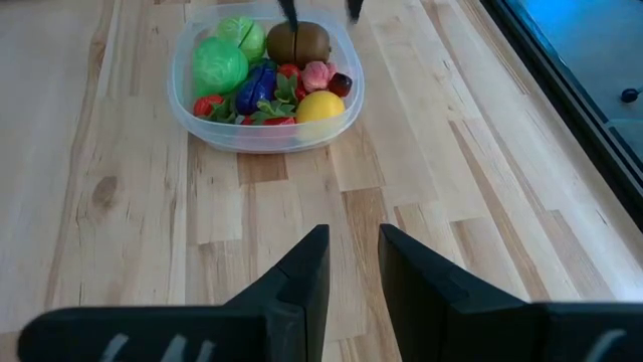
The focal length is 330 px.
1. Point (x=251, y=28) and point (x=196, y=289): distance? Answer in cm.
Point (x=251, y=28) and point (x=196, y=289) are 24.5 cm apart.
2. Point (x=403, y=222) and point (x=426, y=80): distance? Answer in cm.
Point (x=403, y=222) and point (x=426, y=80) are 18.8 cm apart.
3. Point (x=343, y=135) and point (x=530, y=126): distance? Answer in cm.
Point (x=343, y=135) and point (x=530, y=126) are 21.5 cm apart.
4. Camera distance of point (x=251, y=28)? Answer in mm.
Relative to the camera, point (x=251, y=28) sits at a depth of 321 mm.
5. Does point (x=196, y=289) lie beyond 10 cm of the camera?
Yes.
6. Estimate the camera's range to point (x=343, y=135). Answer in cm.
The distance between the lens and point (x=343, y=135) is 32.8 cm.
